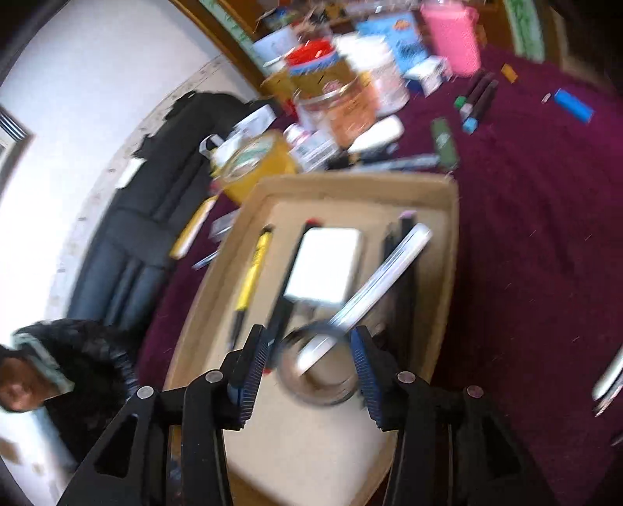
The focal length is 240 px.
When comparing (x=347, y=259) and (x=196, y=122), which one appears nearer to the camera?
(x=347, y=259)

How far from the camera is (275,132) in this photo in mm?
278

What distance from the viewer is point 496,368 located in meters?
0.111

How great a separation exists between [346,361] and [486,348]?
0.101 metres

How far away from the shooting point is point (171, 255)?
97.2 cm

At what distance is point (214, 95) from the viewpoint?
1035 mm

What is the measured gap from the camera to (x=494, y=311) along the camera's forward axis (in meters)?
0.127

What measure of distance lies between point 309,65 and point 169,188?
40.68 inches

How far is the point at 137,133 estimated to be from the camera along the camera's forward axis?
3.075 ft

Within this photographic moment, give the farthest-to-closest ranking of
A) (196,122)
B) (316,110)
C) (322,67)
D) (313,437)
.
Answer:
1. (196,122)
2. (316,110)
3. (322,67)
4. (313,437)

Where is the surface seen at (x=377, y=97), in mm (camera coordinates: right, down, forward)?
(91, -221, 241)

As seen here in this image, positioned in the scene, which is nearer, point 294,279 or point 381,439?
point 381,439

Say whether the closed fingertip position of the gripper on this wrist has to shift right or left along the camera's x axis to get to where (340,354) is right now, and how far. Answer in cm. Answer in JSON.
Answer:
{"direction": "right", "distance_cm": 2.3}

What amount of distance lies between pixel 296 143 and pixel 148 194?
977 millimetres

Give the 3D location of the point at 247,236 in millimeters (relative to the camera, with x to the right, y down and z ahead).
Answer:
(-66, -35, 257)

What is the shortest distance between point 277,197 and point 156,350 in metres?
0.281

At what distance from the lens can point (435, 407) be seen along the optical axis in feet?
0.206

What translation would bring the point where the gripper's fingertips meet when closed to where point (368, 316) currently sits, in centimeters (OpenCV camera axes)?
(4.4, -0.1, 4.1)

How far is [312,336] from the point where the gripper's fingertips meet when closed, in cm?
4.2

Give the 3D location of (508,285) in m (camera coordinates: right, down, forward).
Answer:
(0.145, 0.012, 0.127)

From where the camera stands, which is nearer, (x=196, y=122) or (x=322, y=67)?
(x=322, y=67)

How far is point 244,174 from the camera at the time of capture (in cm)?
26.1

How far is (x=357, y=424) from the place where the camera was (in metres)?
0.139

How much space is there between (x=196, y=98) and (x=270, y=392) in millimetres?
1455

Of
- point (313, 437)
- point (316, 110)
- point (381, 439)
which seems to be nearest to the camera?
point (381, 439)

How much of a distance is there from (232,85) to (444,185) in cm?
180.9

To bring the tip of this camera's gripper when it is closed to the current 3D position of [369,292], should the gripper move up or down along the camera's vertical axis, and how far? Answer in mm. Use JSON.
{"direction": "up", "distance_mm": 20}
